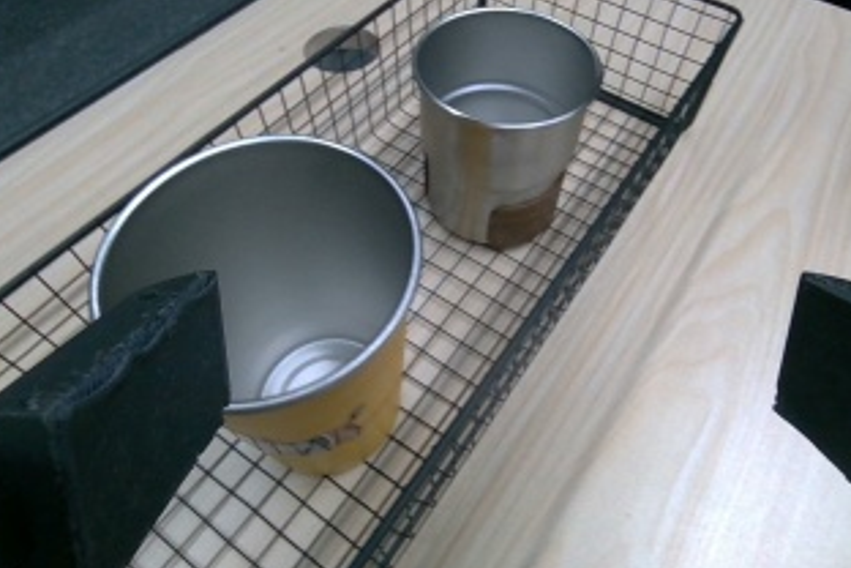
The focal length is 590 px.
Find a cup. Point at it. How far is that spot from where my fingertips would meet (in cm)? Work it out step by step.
Where the fingertips would meet: at (503, 287), depth ≈ 11.2 cm
Cup: at (508, 69), depth ≈ 28.4 cm
Forward = object depth − fingertip depth = 28.4 − 11.2 = 17.2 cm
Right of the fingertips ≈ 1.9 cm
Down from the fingertips ≈ -9.4 cm
Total distance = √(forward² + right² + down²) = √(17.2² + 1.9² + (-9.4)²) = 19.7 cm
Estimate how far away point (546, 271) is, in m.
0.29
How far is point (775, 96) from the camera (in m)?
0.36
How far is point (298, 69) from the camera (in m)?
0.26
